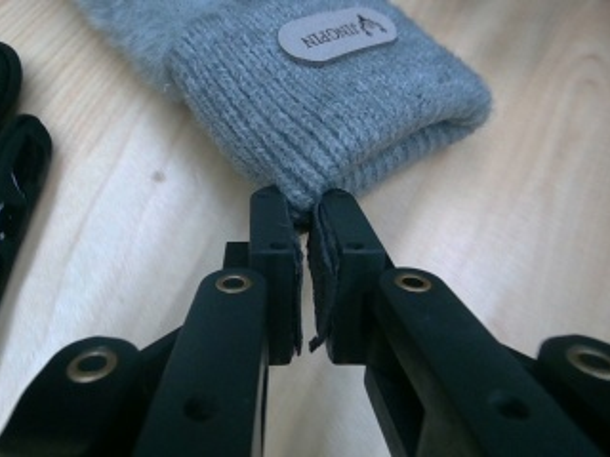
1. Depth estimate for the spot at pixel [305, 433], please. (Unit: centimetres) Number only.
11
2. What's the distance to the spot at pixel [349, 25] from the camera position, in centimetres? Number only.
11
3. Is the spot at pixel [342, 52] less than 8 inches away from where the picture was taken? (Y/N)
Y
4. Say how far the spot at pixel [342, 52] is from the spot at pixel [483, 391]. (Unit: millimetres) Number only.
85
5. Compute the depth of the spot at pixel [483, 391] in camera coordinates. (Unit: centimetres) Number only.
5
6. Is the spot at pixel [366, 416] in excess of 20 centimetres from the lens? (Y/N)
N
